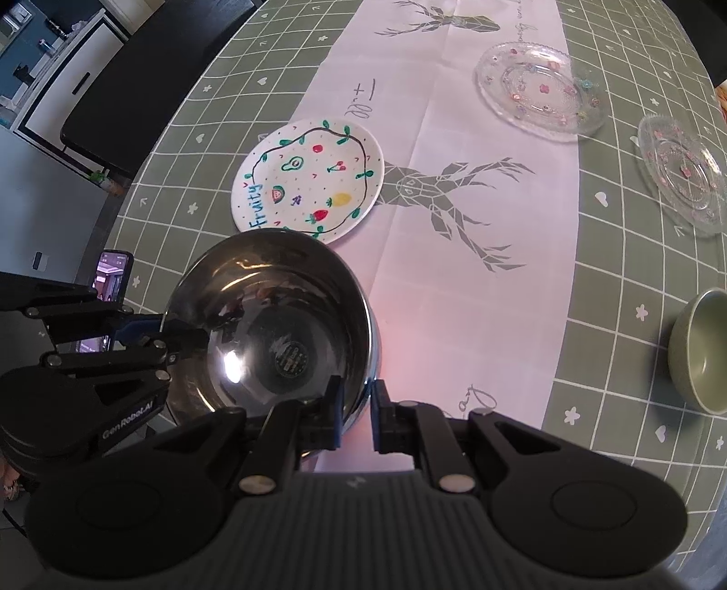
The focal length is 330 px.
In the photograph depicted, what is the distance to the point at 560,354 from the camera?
8.91 inches

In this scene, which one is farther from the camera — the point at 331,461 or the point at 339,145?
the point at 339,145

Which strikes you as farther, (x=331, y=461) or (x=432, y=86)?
(x=432, y=86)

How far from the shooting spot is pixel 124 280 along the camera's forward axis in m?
0.333

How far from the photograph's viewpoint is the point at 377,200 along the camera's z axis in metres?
0.285

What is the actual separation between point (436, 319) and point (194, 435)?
207 millimetres

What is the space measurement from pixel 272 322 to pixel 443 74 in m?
0.317

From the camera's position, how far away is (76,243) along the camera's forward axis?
4.245 feet

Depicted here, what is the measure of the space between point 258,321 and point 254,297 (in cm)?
1.4

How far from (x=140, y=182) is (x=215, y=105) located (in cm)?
14.5

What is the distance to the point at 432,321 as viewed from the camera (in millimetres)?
254

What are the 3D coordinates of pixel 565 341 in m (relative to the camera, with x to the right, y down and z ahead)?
(0.160, 0.027, 0.227)

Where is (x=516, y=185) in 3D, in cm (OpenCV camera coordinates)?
(13.8, -10.5, 26.0)

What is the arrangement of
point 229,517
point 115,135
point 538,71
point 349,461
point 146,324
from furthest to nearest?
point 115,135 → point 538,71 → point 349,461 → point 146,324 → point 229,517

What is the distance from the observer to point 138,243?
0.346m

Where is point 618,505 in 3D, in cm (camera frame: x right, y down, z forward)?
(4.7, 3.6, 4.0)

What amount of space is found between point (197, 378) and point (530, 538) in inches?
7.14

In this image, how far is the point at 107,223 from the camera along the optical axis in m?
1.432

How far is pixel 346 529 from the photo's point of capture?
0.045 m

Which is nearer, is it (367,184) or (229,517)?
(229,517)

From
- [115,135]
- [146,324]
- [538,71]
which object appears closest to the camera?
[146,324]

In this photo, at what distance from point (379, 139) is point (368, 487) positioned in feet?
1.017

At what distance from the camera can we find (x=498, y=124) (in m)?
0.276
